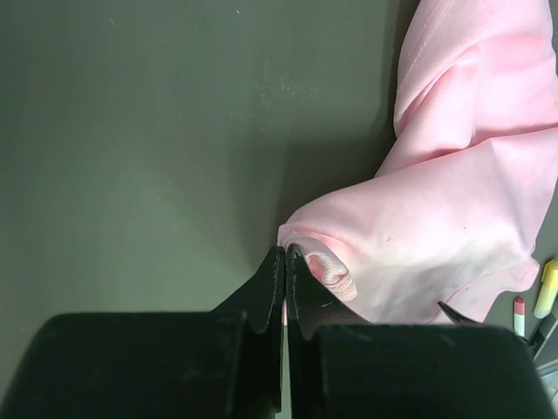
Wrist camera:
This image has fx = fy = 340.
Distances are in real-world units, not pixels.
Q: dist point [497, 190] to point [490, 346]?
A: 10.9 in
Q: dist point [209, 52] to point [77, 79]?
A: 2.8 in
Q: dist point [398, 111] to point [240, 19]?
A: 4.9 in
